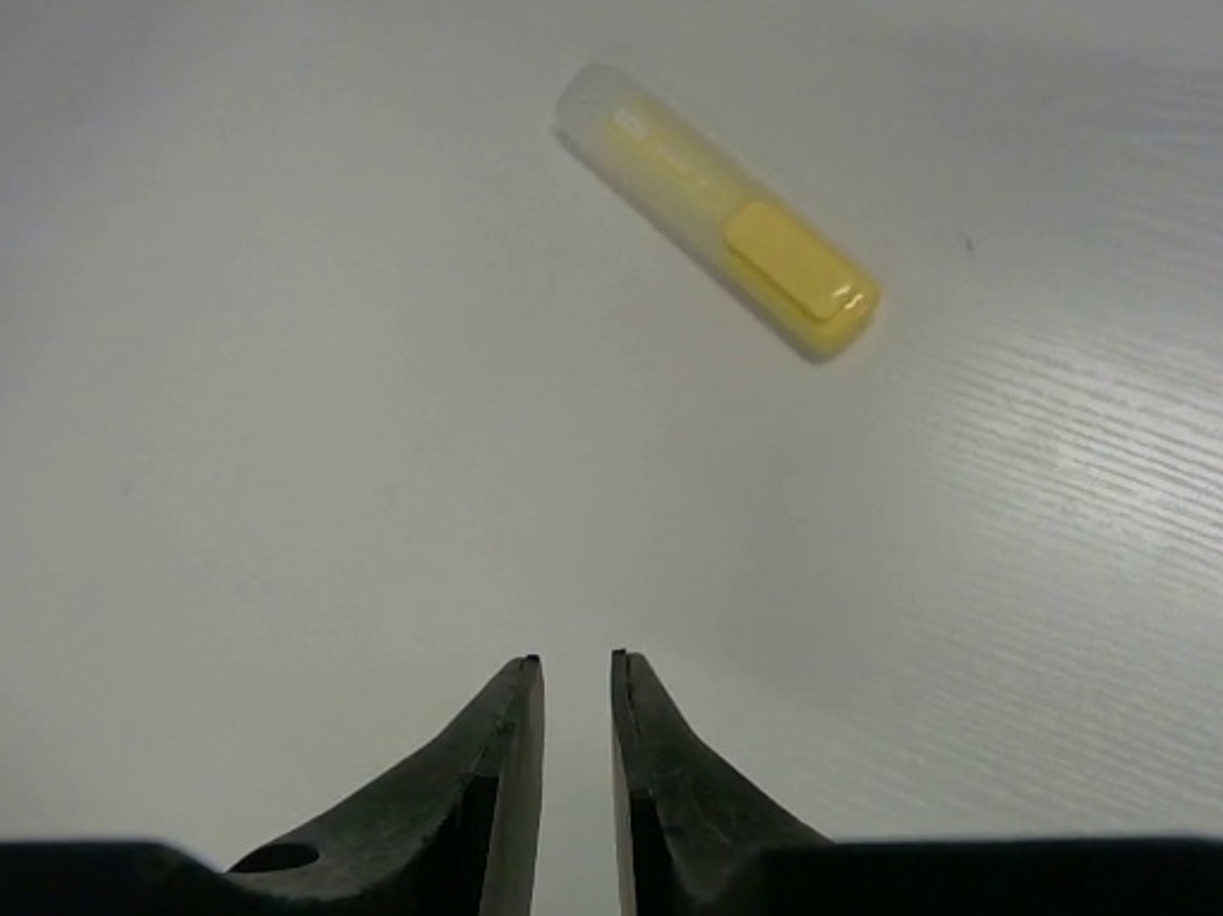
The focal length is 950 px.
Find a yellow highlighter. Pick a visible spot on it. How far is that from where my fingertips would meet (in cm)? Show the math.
Where the fingertips would meet: pixel (576, 676), depth ≈ 14.9 cm
Yellow highlighter: pixel (682, 181), depth ≈ 26.8 cm
Forward = object depth − fingertip depth = 26.8 − 14.9 = 11.9 cm
Right of the fingertips ≈ 2.6 cm
Down from the fingertips ≈ -12.5 cm
Total distance = √(forward² + right² + down²) = √(11.9² + 2.6² + (-12.5)²) = 17.5 cm
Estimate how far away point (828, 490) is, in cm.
25.8
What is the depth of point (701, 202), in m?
0.265
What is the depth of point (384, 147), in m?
0.316
